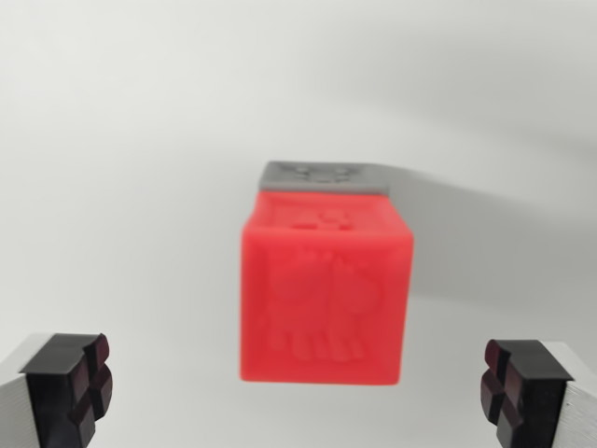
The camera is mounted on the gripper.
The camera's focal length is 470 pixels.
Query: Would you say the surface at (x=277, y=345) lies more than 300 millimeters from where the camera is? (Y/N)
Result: N.
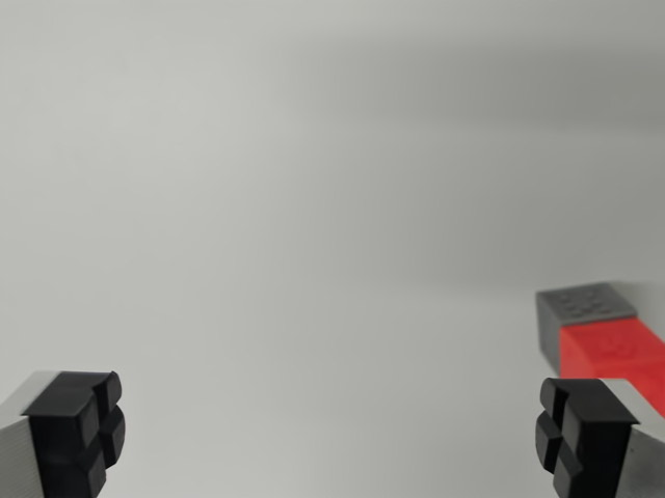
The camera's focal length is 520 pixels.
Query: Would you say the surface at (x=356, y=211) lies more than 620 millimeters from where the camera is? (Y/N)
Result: N.
